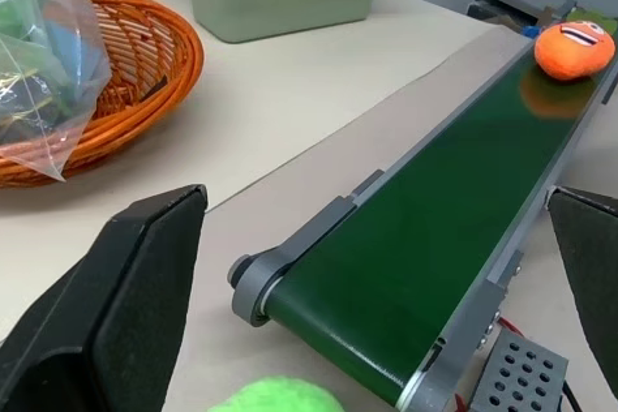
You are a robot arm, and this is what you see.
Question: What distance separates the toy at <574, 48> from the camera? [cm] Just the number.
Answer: 51.1

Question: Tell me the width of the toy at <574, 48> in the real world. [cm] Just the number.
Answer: 8.0

